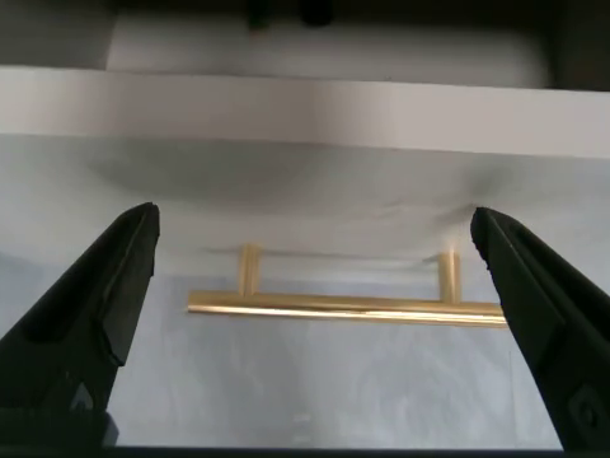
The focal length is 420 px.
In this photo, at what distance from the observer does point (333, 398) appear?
24.07 inches

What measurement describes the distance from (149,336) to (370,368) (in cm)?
33.9

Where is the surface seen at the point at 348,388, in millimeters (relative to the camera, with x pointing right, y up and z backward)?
(64, -235, -615)

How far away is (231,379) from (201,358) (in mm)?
57

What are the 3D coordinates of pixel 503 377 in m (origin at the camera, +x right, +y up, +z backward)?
(0.293, -0.219, -0.623)

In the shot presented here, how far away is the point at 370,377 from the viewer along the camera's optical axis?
619 millimetres

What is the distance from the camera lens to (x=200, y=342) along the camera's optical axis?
627mm

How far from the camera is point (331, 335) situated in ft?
2.07

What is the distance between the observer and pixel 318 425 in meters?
0.61

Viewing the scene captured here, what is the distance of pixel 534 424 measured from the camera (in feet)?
2.00

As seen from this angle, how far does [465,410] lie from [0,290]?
2.452 feet

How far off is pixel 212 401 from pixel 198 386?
30mm

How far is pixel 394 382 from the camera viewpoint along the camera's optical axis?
0.62 metres

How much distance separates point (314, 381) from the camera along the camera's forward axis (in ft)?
2.02

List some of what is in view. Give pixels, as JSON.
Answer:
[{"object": "gold handle", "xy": [347, 309]}]
